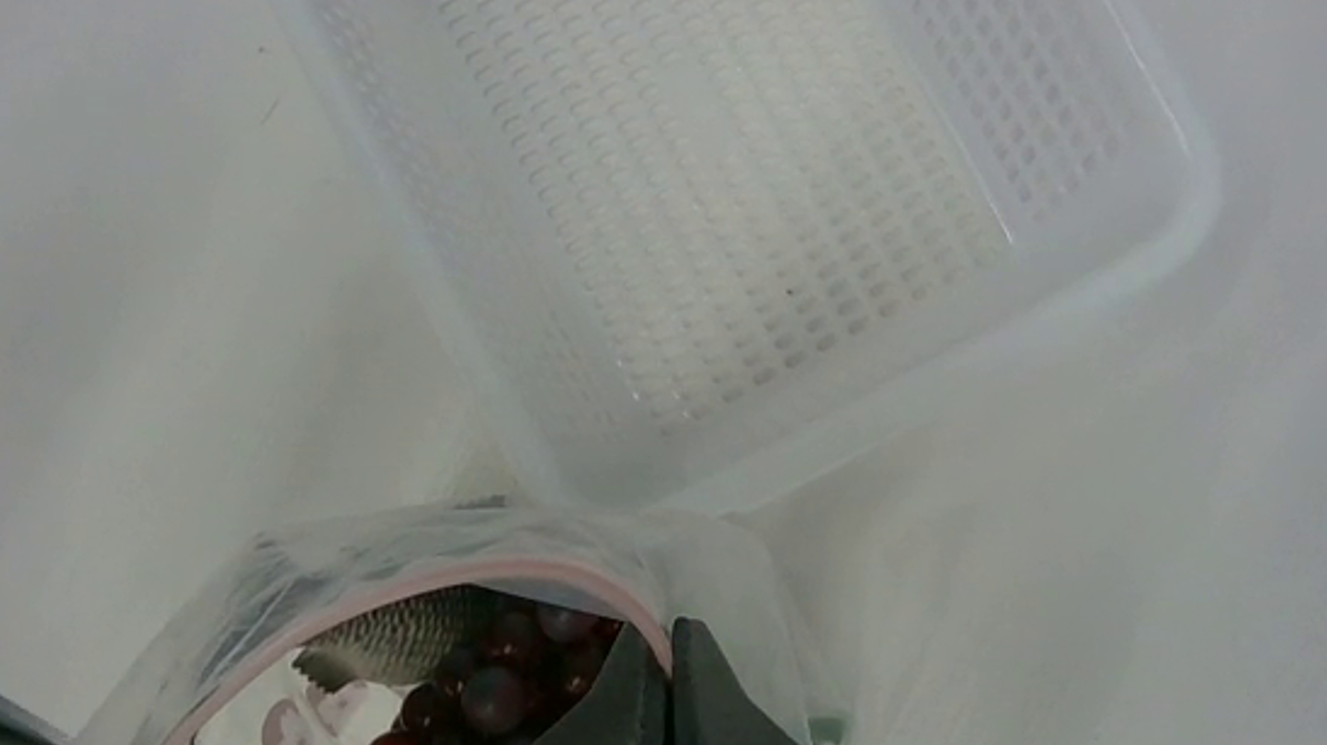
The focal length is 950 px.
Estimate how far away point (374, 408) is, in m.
0.45
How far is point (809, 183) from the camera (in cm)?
42.9
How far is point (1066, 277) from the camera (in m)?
0.34
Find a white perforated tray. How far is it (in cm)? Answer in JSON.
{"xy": [726, 178], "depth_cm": 43.2}
